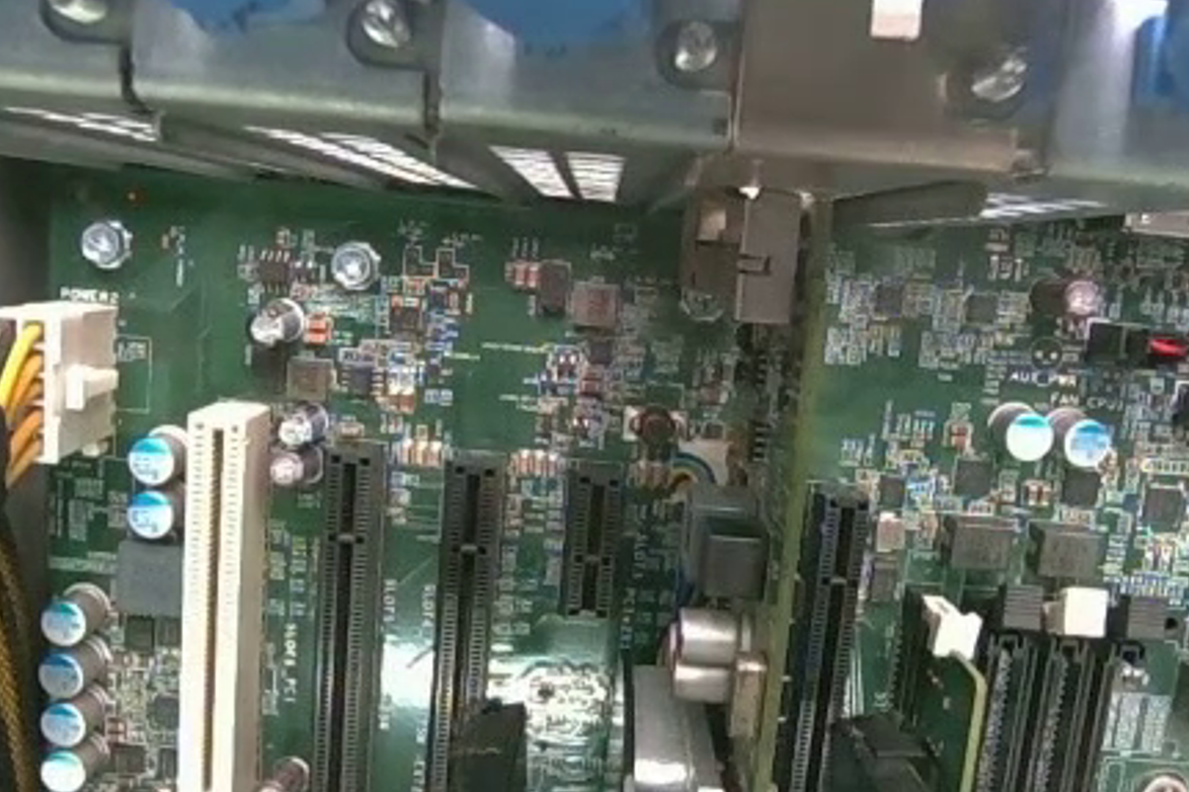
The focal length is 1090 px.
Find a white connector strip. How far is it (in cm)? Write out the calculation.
Pixel: (230, 431)
Edge pixels: (184, 620), (264, 622)
Span in pixels = sqrt((264 - 184)**2 + (622 - 620)**2) = 80 px
Physical span ~ 1.3 cm
Depth = focal length * physical span / span in pixels = 1090 * 1.3 / 80 = 17.7 cm
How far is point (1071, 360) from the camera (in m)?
0.185
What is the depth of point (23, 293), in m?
0.183
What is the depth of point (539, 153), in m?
0.089
